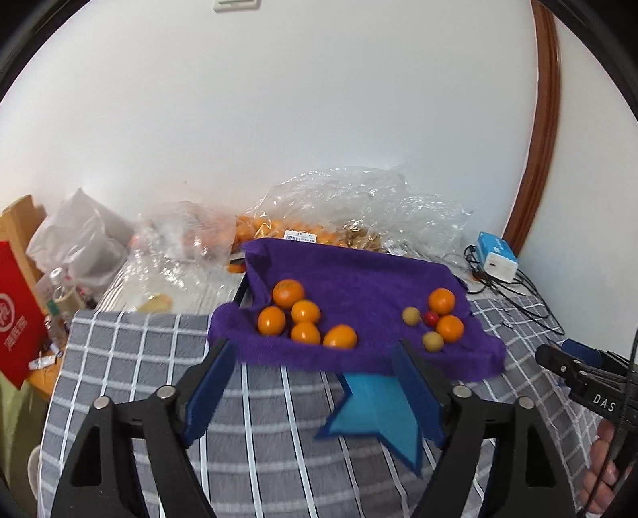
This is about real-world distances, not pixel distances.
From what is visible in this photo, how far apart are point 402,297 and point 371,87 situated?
40.5 centimetres

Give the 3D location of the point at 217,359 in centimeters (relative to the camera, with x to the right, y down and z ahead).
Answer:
(-4.0, 4.0, 8.7)

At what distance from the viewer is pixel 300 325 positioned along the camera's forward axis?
0.875 ft

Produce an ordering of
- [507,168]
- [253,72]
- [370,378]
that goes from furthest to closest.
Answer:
1. [507,168]
2. [253,72]
3. [370,378]

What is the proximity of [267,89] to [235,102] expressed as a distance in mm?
65

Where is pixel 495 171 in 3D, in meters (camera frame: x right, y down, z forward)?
(0.474, -0.243, 0.512)

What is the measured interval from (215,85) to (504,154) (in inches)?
27.95

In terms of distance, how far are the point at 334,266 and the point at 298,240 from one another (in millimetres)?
74

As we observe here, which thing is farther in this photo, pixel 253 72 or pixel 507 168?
pixel 507 168

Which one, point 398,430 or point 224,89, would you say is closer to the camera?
point 398,430

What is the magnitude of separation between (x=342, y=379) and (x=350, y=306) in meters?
0.11

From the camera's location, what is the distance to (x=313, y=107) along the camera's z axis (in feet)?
1.35

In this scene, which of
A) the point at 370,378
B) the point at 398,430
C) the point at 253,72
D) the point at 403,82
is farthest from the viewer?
the point at 403,82

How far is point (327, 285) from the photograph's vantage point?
369 millimetres

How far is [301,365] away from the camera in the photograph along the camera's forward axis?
23.8cm

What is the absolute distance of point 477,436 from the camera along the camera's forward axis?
0.05 m

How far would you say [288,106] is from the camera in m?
0.41

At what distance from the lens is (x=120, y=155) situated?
38.2 centimetres

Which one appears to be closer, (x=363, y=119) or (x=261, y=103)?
(x=261, y=103)

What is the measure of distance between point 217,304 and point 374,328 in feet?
0.69

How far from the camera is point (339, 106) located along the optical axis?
41.7 centimetres

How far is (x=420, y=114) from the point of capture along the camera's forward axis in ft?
1.43

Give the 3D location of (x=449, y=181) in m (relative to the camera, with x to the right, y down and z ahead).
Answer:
(0.313, -0.190, 0.519)
